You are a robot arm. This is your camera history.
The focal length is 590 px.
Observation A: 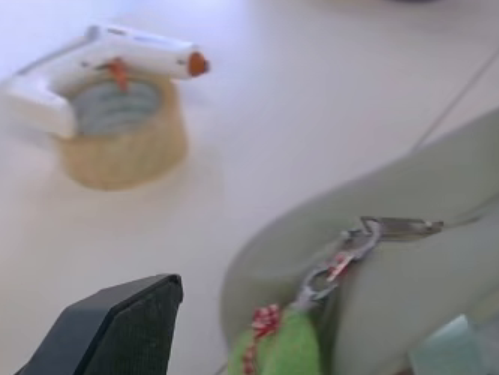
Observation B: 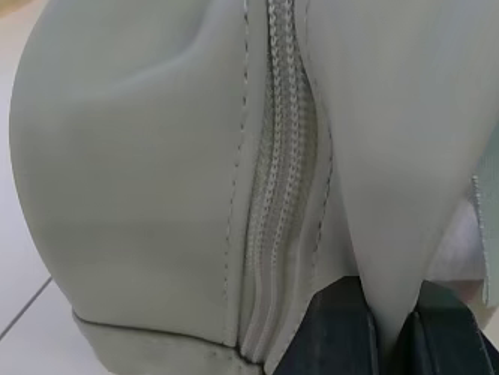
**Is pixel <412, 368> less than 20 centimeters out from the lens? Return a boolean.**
true

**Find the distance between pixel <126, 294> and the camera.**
roughly 12.6 centimeters

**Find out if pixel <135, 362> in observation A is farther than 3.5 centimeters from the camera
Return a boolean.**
true

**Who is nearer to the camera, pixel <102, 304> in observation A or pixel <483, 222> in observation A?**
pixel <102, 304> in observation A

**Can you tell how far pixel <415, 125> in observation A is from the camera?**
roughly 50.0 centimeters

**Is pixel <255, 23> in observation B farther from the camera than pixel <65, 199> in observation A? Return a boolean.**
false

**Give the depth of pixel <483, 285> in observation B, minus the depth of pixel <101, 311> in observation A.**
2.0 centimeters

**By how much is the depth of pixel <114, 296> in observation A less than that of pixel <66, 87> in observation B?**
3.0 centimeters

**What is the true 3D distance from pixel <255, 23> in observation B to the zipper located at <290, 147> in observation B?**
roughly 2.0 centimeters

